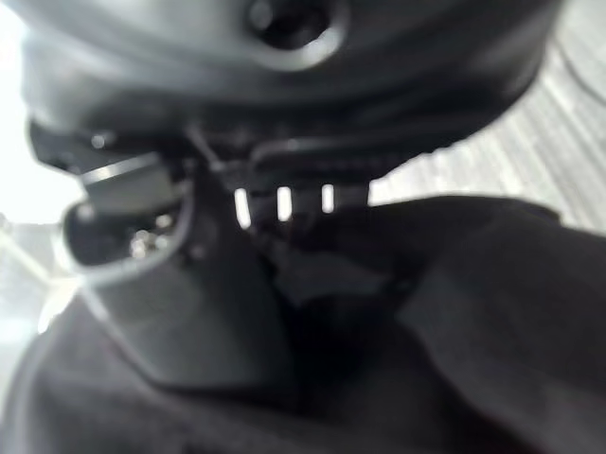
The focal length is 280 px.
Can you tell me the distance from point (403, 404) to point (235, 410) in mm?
39

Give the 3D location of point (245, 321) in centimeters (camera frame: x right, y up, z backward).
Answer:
(-1.3, -1.9, -6.5)

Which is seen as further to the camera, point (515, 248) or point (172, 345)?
point (515, 248)

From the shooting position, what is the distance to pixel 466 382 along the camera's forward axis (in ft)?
0.218

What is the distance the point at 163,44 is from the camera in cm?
4.5

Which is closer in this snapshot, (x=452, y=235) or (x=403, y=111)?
(x=403, y=111)

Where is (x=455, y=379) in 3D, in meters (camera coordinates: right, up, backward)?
(0.036, -0.034, -0.068)

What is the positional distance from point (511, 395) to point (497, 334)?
0.013 m

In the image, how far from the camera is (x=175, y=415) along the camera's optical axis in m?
0.064

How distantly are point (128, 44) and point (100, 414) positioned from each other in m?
0.075

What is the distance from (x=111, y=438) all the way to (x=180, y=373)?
0.020 metres

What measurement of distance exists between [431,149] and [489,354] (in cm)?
5.1

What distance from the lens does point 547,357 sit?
6.5cm

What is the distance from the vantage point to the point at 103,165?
58mm

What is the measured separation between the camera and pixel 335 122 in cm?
6.0

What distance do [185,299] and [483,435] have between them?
70mm

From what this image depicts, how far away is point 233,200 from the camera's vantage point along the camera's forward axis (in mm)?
68

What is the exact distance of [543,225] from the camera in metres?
0.086

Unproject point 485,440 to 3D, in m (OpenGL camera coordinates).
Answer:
(0.039, -0.044, -0.061)

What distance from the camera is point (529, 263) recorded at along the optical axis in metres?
0.079
